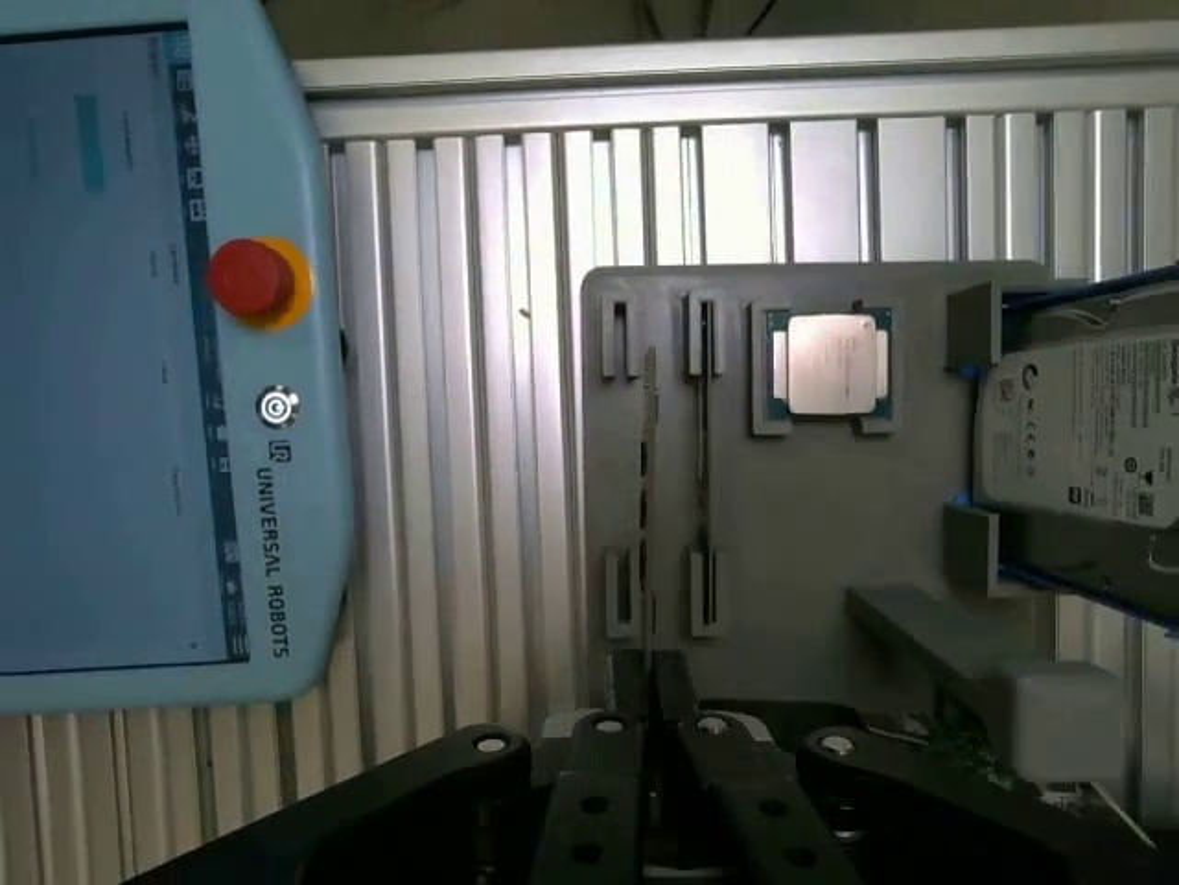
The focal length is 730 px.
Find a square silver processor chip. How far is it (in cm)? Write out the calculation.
Pixel: (833, 367)
Endpoints: (833, 314), (833, 413)
Size in the image = 413 - 314 = 99 px
Actual size ≈ 4.2 cm
Distance = focal length × actual size / size in the image = 730 × 4.2 / 99 = 31.0 cm
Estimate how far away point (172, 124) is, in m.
0.288
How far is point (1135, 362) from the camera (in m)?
0.225
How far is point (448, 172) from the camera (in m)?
0.327
